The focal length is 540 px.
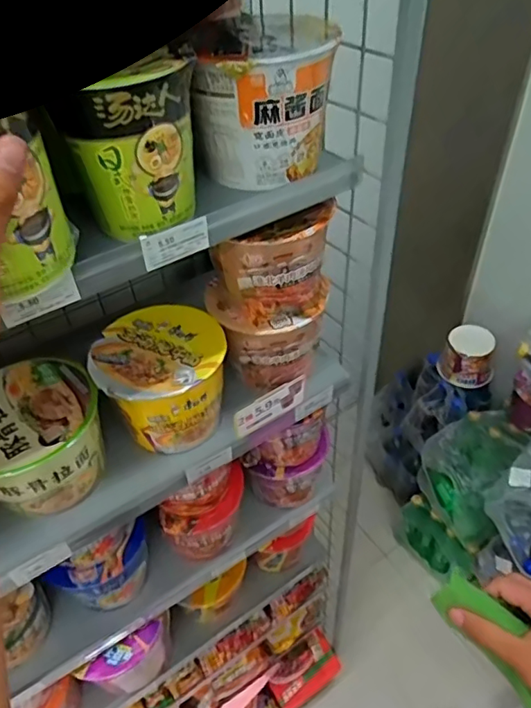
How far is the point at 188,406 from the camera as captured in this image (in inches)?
20.46

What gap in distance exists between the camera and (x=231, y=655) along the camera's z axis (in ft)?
3.357

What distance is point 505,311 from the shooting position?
148.1 centimetres

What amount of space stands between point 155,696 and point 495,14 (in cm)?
141.8

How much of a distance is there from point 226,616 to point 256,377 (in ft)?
1.804

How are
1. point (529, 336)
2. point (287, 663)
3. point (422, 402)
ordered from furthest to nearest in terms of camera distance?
point (422, 402) > point (287, 663) > point (529, 336)

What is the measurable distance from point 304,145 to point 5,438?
0.362 meters

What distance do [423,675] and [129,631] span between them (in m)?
1.042

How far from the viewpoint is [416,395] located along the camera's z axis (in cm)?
162.8

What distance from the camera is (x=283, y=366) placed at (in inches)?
23.73

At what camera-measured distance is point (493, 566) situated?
126.4 cm

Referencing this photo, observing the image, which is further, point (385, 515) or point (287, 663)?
point (385, 515)

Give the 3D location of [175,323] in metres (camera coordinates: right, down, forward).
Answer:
(-0.095, -0.032, 0.564)

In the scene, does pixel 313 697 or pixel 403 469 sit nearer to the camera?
pixel 313 697

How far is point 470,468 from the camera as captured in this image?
4.561 feet

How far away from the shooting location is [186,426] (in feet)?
1.763

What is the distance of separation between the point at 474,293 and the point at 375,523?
2.510ft

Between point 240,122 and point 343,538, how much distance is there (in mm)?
779

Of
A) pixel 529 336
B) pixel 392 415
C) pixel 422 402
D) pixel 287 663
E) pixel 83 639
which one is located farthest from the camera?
pixel 392 415

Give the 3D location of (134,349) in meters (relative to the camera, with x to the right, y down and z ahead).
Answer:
(-0.130, -0.004, 0.538)

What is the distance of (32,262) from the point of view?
0.313 metres

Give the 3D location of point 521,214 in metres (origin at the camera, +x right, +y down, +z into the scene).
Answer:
(0.616, -0.336, 1.296)

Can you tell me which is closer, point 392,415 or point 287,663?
point 287,663
